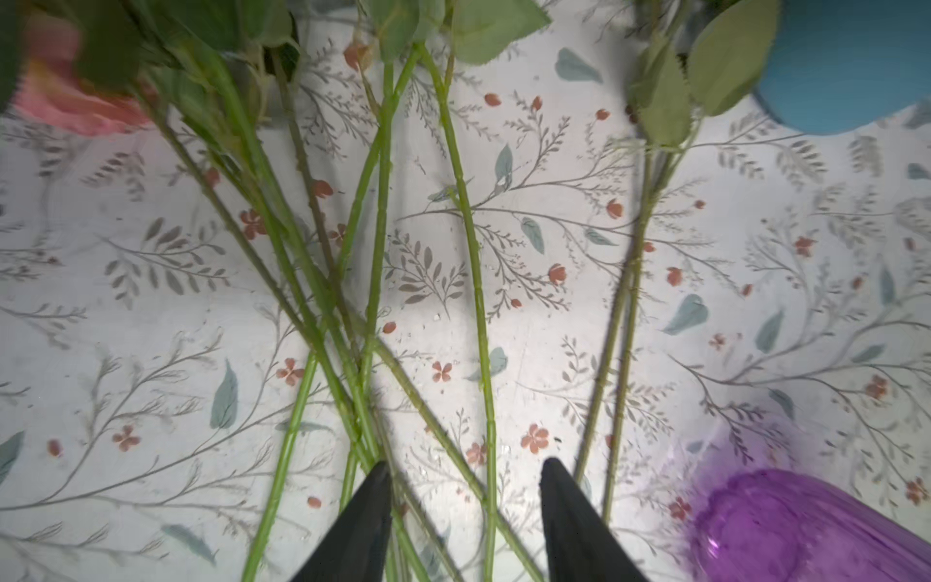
### vertical distance from gripper axis to the pink ruffled bloom (gripper frame) in meters?
Up 0.088 meters

### The pink ruffled bloom - right of the hand or not? Answer yes or no.
No

### What's the approach distance from the fingertips to the pink ruffled bloom in meters?
About 0.107 meters

